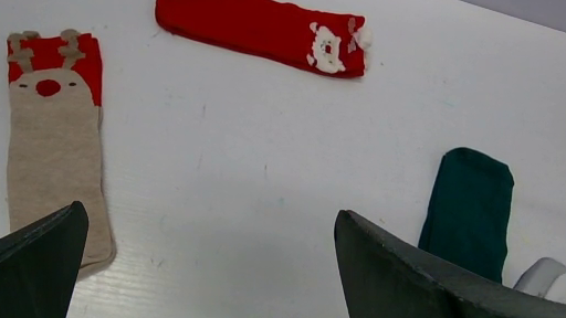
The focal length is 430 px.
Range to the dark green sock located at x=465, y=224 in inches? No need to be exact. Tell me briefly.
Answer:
Looks like 17 in.
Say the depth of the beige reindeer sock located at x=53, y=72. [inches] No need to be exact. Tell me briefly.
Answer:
16 in from the camera.
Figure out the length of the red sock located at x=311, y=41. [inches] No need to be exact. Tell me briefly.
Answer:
About 9 in.
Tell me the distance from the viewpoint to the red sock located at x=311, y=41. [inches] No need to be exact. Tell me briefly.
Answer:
Around 19 in.
